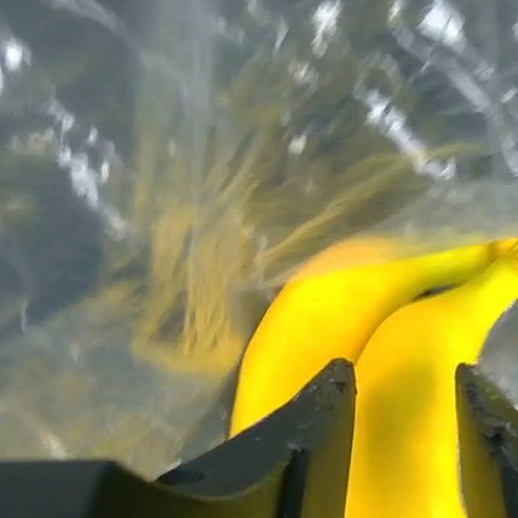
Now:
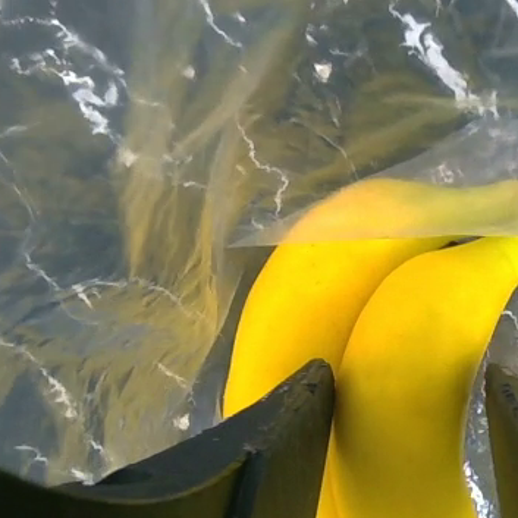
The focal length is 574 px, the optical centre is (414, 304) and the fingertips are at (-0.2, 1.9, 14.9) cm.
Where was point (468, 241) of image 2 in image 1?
[444, 290]
